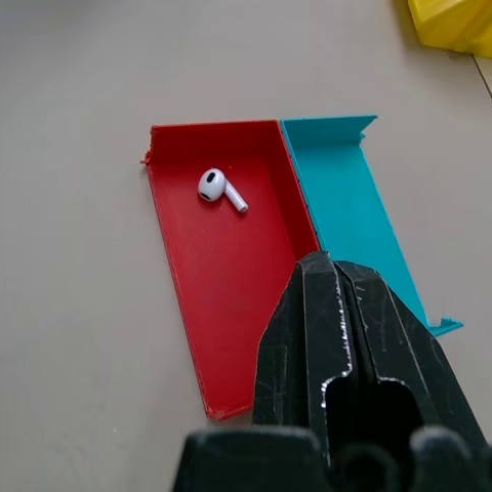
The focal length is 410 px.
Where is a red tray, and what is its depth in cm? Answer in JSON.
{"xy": [231, 258], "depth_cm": 22.8}
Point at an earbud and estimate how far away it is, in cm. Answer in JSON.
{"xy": [212, 185], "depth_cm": 22.8}
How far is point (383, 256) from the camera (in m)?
0.264
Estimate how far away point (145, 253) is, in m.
0.215
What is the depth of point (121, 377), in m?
0.191
